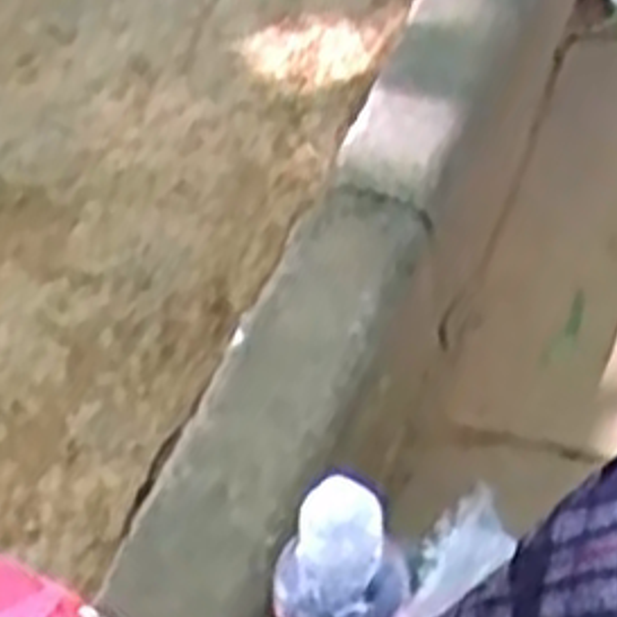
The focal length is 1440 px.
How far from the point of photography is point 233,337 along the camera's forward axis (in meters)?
0.91

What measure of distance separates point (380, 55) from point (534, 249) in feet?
0.63

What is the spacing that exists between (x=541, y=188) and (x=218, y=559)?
486 millimetres

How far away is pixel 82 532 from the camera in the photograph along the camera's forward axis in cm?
85.3

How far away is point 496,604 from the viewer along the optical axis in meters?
0.48

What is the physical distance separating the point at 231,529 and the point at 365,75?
0.43 meters

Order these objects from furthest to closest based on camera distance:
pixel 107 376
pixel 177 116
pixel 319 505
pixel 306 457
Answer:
pixel 177 116
pixel 107 376
pixel 306 457
pixel 319 505

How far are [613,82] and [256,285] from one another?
0.43 m

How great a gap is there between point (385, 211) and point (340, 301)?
9.1 cm

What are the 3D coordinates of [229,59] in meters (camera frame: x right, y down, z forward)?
(-0.064, -0.202, 1.157)

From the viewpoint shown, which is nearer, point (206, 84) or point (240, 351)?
point (240, 351)

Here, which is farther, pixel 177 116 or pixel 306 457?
pixel 177 116

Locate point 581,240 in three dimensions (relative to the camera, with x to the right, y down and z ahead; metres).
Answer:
(0.214, -0.053, 1.120)

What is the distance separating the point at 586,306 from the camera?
1074mm

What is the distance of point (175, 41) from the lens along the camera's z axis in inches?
46.19

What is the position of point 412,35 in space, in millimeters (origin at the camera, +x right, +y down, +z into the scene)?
(79, -208, 1082)

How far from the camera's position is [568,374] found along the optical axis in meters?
1.04

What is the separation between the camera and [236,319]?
3.086ft

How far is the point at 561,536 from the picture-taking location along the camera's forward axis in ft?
1.52

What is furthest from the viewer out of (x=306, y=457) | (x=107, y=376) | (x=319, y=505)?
(x=107, y=376)

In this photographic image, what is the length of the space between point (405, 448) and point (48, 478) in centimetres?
25.6

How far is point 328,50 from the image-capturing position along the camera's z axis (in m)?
1.14
